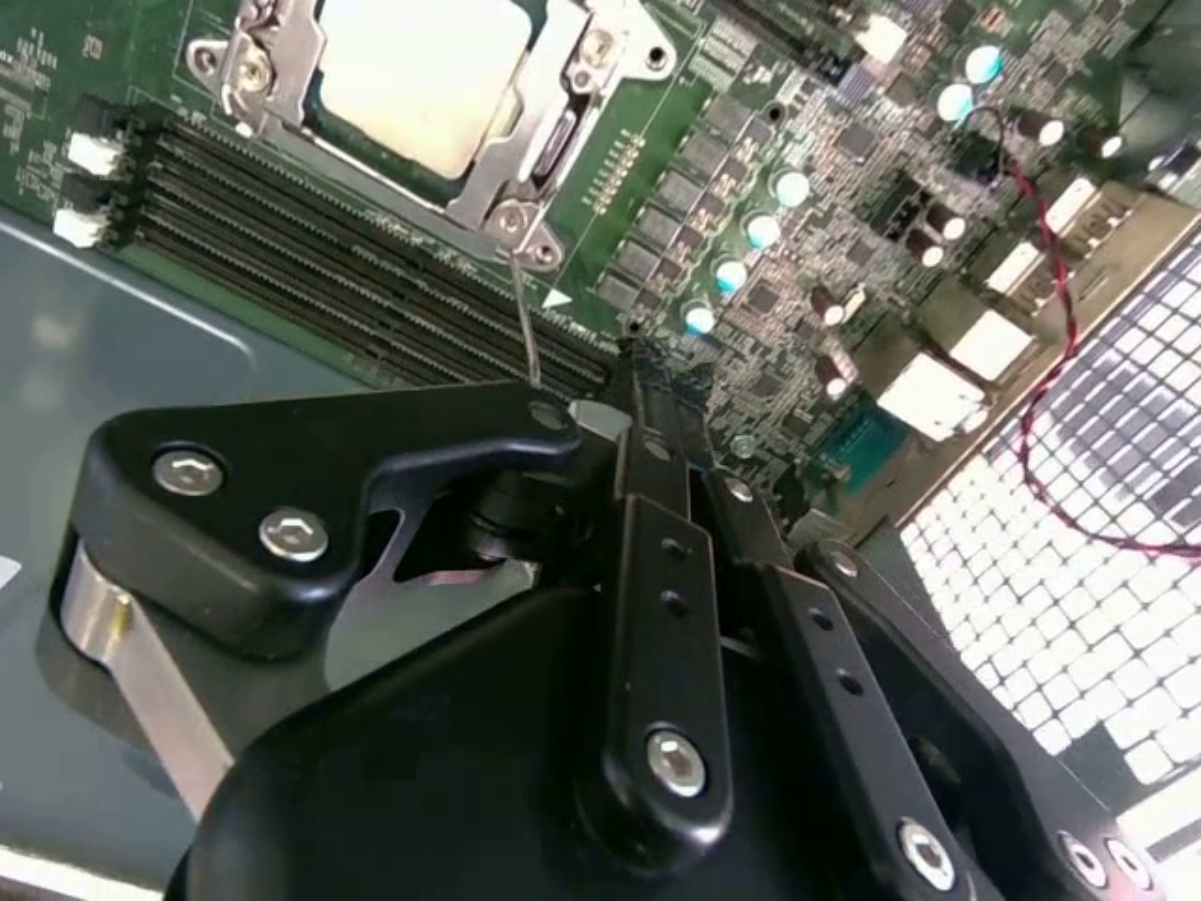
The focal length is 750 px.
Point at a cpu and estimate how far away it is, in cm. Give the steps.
Pixel: (417, 76)
Edges: (319, 90), (507, 90)
Size in pixels = 507 - 319 = 188 px
Actual size ~ 4.5 cm
Distance from the camera = focal length * actual size / size in pixels = 750 * 4.5 / 188 = 18.0 cm
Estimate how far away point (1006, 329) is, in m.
0.180
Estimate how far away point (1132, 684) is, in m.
0.128
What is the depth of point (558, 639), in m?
0.079
